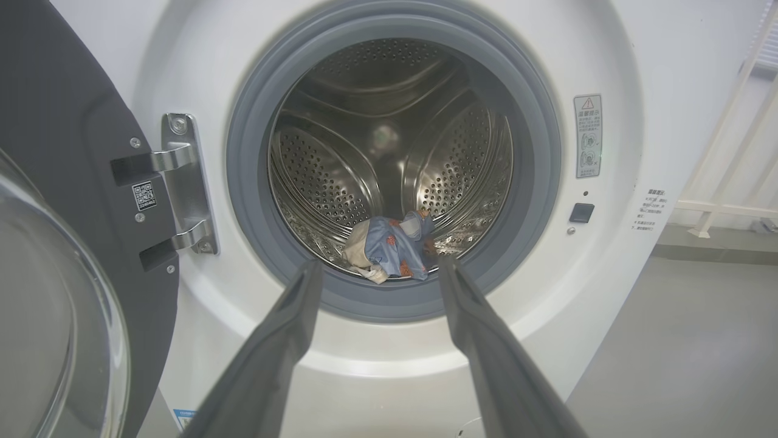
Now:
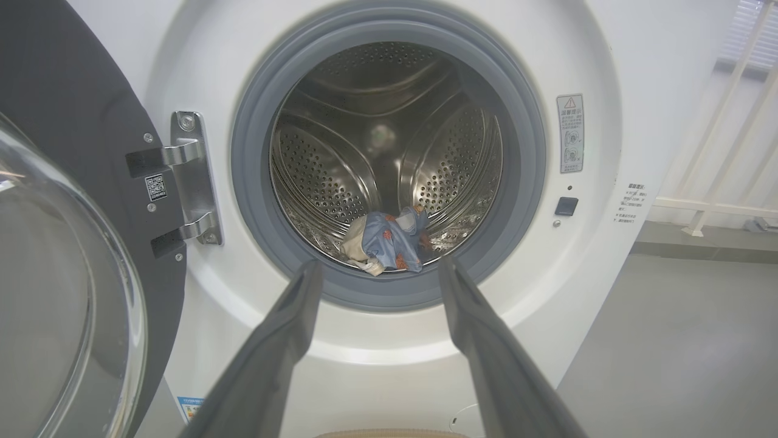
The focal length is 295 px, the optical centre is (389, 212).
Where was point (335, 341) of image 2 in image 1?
[335, 353]
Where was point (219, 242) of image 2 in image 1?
[214, 251]
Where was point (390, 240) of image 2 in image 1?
[394, 246]
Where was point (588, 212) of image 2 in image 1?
[604, 218]
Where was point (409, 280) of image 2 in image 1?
[414, 289]
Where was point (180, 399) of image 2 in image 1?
[176, 411]
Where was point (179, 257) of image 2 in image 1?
[170, 268]
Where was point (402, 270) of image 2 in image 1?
[406, 277]
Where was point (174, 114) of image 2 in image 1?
[164, 117]
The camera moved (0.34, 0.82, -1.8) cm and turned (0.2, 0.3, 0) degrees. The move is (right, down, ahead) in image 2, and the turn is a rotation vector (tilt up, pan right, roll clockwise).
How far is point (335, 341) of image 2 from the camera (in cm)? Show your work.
In image 1: (335, 353)
Lens distortion: small
With the camera's turn undone = (335, 353) rotated by (-0.2, -0.3, 0) degrees = (333, 354)
Shift in y = 354 - 341 = 13 px
Pixels from centre = 354 - 212 = 142 px
Depth = (focal length * move down - pixels from centre * move ahead) / shift = (295 * 0.82 - 142 * (-1.8)) / 13 = (241.9 - (-255.6)) / 13 = 497.5 / 13 = 38.3 cm
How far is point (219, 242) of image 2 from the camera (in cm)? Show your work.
In image 1: (214, 251)
Lens distortion: small
With the camera's turn undone = (214, 251) rotated by (-0.2, -0.3, 0) degrees = (212, 252)
Shift in y = 252 - 242 = 10 px
Pixels from centre = 252 - 212 = 40 px
Depth = (focal length * move down - pixels from centre * move ahead) / shift = (295 * 0.82 - 40 * (-1.8)) / 10 = (241.9 - (-72)) / 10 = 313.9 / 10 = 31.4 cm
